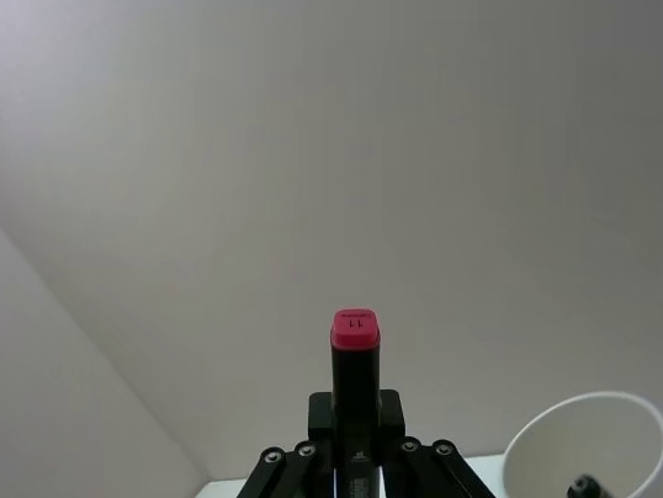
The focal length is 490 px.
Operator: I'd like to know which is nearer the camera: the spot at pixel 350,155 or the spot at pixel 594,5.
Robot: the spot at pixel 594,5
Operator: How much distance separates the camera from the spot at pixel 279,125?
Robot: 41 cm
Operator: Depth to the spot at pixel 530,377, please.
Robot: 41 cm
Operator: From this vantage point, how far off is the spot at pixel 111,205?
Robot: 59 cm
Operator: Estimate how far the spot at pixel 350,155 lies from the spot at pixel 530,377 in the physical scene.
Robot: 24 cm
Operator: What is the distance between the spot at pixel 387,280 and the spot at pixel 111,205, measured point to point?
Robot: 36 cm
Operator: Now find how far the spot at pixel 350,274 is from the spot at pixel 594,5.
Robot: 28 cm
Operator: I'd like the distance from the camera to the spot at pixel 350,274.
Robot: 45 cm
